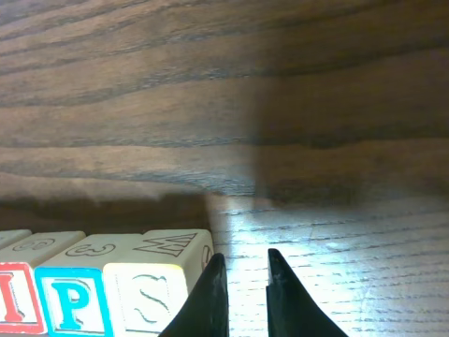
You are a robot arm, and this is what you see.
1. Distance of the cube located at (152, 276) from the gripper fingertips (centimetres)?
2.9 cm
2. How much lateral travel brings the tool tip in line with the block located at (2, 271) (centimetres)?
8.9 cm left
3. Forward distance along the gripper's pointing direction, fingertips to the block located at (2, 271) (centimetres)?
1.5 cm
